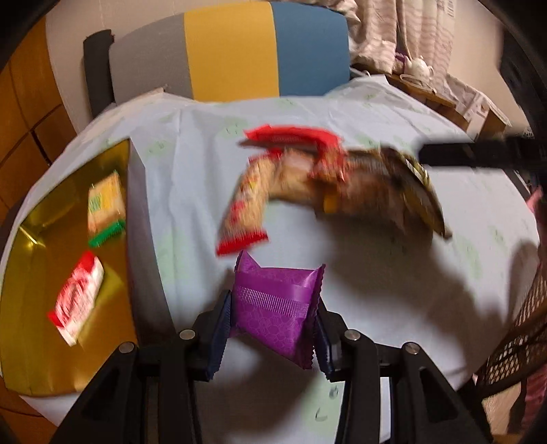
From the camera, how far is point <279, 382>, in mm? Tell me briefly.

Point <279, 382> sits 116 millimetres from the camera.

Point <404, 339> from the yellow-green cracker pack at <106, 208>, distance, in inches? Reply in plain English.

Straight-line distance, point <404, 339> to the yellow-green cracker pack at <106, 208>: 12.2 inches.

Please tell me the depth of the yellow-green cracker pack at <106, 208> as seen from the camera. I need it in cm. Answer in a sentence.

The distance between the lens and the yellow-green cracker pack at <106, 208> is 17.7 centimetres.

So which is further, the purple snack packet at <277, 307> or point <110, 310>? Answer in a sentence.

Between point <110, 310> and the purple snack packet at <277, 307>, the one that lies farther from the camera is point <110, 310>.

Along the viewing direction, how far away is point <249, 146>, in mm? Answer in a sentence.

Relative to the camera, point <249, 146> sits at a depth of 258 millimetres.

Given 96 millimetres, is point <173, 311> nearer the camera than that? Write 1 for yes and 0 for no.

0

